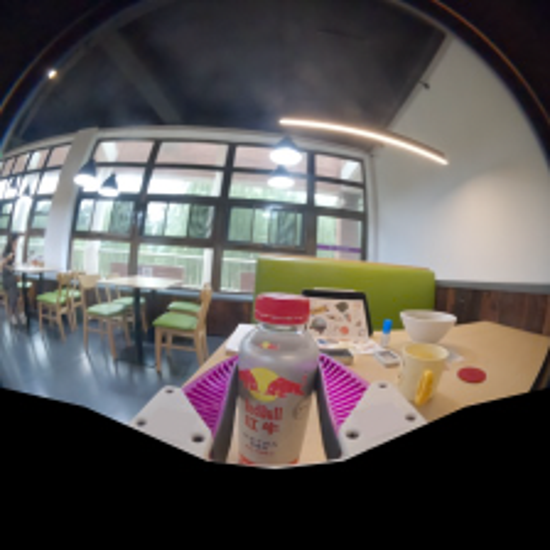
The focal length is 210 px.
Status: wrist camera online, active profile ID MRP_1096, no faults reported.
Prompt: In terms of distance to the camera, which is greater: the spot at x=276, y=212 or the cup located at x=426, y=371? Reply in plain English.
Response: Between the spot at x=276, y=212 and the cup located at x=426, y=371, the object deeper in the scene is the spot at x=276, y=212.

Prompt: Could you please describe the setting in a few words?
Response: A café-style dining area

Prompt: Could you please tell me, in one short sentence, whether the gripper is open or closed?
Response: The gripper is closed around a bottle.

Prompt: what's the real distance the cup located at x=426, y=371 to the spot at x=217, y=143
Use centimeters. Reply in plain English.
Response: The cup located at x=426, y=371 and the spot at x=217, y=143 sit about 370 centimetres from each other.

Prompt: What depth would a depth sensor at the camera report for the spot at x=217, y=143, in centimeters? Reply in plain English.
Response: The photo places the spot at x=217, y=143 at a depth of 292 centimetres.

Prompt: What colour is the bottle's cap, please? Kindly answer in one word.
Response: Red

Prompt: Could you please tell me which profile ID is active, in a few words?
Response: MRP_1096

